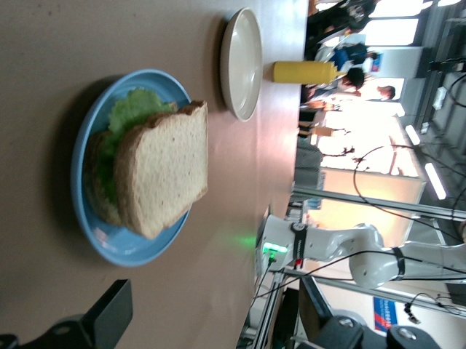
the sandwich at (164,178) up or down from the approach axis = up
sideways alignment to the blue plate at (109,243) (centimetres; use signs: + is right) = -11.1
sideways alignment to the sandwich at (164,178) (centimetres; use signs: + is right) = -5.2
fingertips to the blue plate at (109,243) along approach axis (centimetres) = 10.5
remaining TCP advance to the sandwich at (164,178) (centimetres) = 8.6
